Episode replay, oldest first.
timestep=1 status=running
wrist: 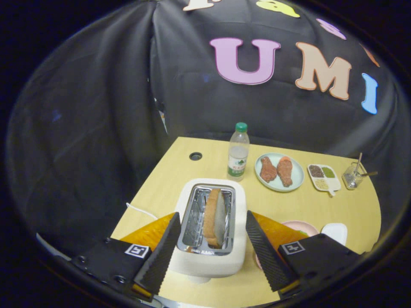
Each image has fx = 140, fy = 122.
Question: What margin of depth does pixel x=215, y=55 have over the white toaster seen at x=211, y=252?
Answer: Approx. 37.3 cm.

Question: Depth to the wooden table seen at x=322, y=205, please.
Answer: Approx. 33.6 cm.

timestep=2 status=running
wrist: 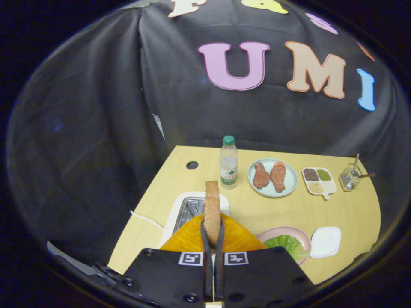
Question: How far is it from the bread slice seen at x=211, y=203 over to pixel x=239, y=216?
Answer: Approx. 34.6 cm.

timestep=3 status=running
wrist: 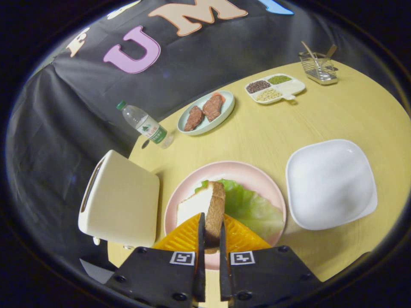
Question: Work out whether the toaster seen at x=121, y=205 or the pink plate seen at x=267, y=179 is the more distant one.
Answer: The toaster.

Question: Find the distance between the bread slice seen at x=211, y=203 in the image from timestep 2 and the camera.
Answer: Approx. 12.5 cm.

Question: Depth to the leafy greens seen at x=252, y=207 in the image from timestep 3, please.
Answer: Approx. 17.1 cm.

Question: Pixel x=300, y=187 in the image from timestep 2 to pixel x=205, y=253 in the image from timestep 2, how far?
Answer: Approx. 54.6 cm.

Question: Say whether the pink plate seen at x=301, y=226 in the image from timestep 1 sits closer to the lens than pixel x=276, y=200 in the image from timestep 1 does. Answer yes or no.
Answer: Yes.

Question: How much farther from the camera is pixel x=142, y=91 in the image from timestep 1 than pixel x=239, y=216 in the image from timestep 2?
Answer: 17.0 cm.

